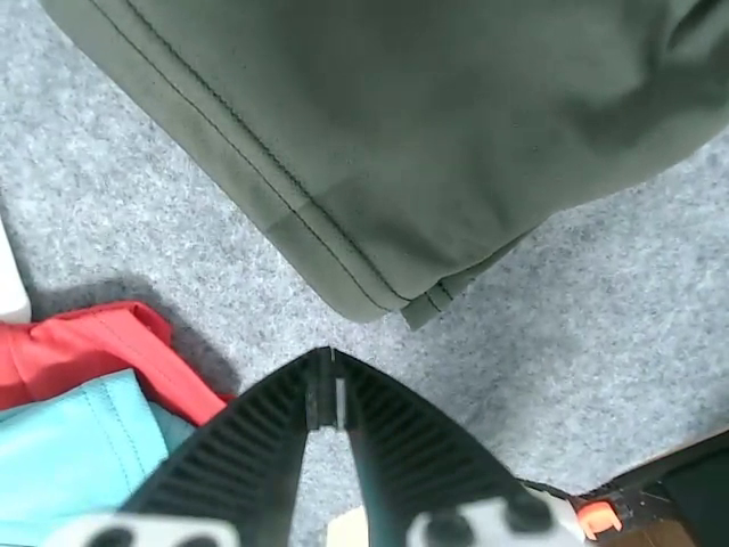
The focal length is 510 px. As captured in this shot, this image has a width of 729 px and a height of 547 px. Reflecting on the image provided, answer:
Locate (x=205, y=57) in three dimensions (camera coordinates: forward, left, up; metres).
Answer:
(0.151, 0.046, 0.063)

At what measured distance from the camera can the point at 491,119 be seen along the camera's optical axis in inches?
6.45

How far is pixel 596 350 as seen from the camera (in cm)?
21.5

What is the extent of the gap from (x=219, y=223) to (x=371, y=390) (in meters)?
0.097

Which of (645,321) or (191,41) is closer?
(191,41)

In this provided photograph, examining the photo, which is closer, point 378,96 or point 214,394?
point 378,96

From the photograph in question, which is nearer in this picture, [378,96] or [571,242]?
[378,96]

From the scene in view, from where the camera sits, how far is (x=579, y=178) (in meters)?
0.175

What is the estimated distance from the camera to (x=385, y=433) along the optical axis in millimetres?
98

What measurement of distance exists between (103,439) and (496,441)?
16.1 centimetres

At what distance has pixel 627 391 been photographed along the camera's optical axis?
0.225m

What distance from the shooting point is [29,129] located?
160mm

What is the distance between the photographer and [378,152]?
0.168 metres

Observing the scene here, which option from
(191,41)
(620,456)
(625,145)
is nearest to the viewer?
(191,41)

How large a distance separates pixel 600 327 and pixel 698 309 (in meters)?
0.040

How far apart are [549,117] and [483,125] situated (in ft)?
0.068

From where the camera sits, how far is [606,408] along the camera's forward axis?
22.8cm

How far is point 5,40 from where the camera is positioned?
14.9 centimetres

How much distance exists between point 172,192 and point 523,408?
6.60 inches

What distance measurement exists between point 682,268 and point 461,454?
0.512 ft

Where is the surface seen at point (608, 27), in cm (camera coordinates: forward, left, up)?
(15.5, -7.4, 7.4)

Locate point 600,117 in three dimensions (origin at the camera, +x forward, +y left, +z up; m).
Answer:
(0.164, -0.076, 0.050)

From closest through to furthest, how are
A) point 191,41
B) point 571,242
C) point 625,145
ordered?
point 191,41, point 625,145, point 571,242
